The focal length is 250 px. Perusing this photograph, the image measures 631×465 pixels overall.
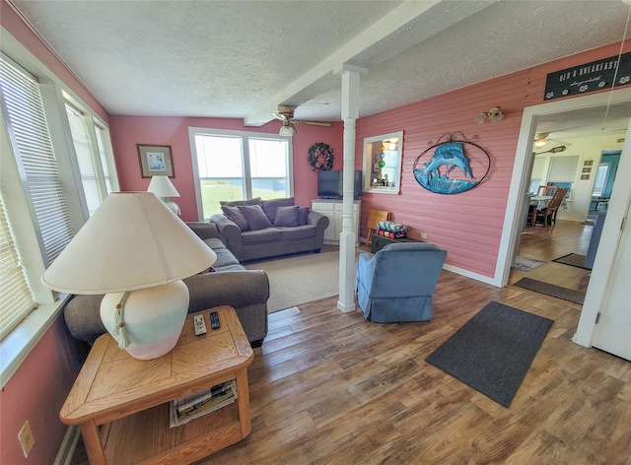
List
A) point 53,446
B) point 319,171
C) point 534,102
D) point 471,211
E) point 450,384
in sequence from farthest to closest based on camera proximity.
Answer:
point 319,171, point 471,211, point 534,102, point 450,384, point 53,446

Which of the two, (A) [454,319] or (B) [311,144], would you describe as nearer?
(A) [454,319]

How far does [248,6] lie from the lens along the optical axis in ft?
4.87

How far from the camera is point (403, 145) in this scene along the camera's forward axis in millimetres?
4086

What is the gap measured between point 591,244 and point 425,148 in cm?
276

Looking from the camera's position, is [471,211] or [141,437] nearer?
[141,437]

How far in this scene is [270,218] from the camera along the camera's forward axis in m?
4.58

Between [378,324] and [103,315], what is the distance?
6.69ft

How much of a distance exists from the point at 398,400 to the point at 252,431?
0.90m

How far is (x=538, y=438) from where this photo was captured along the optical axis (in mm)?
1321

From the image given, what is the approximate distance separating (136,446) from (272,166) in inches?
179

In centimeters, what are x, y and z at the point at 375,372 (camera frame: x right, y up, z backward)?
(43, -101, -177)

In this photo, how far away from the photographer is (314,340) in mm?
2105

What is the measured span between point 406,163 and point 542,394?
3.32 m

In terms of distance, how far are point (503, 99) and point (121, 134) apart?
5339 mm

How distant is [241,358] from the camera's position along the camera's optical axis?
3.81 ft

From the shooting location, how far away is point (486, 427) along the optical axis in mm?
1389

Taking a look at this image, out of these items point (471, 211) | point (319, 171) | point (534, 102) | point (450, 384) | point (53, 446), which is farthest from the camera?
point (319, 171)

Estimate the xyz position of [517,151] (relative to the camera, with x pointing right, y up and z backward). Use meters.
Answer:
(2.28, 0.92, -2.78)

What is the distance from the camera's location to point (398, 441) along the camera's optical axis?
4.33 feet

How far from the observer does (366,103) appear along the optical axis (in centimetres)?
383

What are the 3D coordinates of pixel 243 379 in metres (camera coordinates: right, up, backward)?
(-0.35, -0.72, -1.20)

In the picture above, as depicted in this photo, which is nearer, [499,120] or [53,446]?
[53,446]
